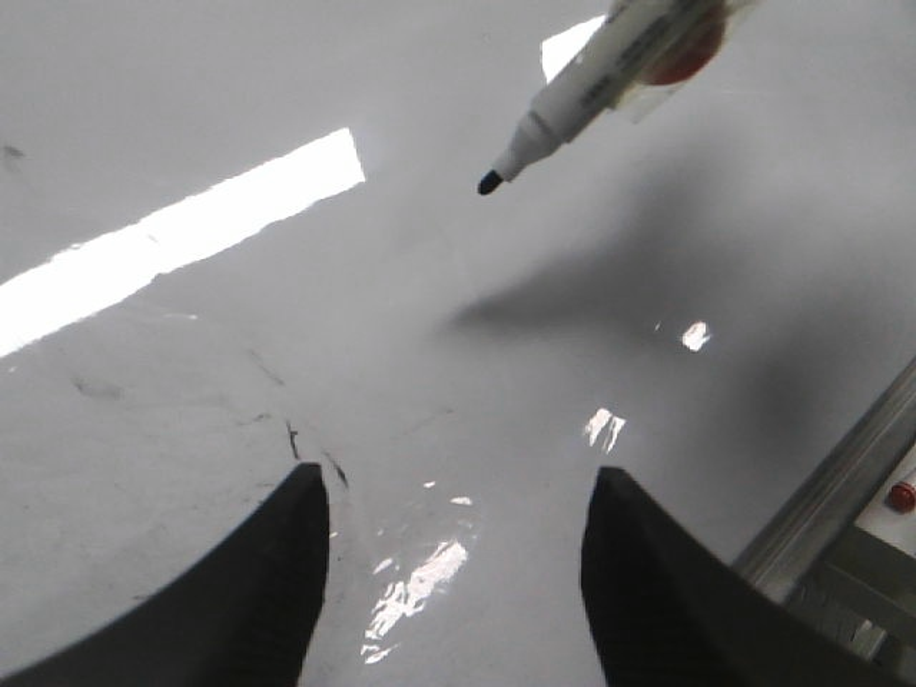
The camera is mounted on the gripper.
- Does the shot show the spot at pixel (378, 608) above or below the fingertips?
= Below.
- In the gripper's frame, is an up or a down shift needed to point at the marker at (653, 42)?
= up
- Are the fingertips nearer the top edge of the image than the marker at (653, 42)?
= No.
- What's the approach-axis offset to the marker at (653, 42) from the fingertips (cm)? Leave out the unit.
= 9.2
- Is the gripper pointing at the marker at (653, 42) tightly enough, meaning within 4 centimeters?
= No.
